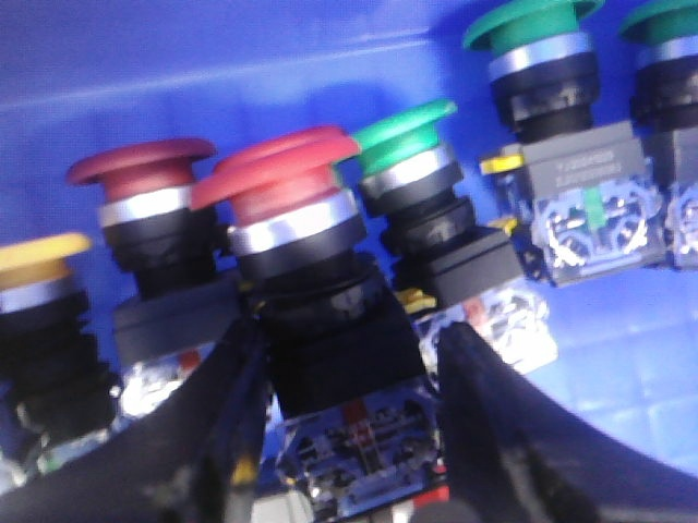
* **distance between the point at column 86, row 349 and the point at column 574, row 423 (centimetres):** 11.9
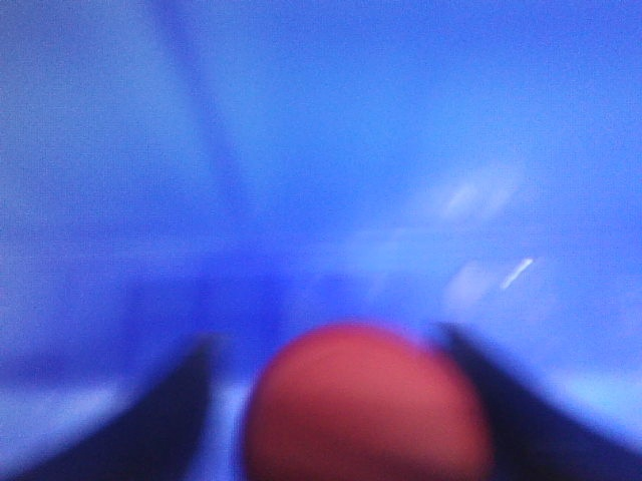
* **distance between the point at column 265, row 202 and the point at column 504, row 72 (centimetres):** 8.5
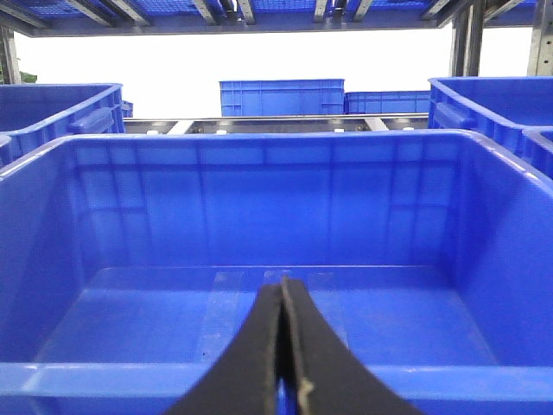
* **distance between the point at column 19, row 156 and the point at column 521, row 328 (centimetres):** 50.6
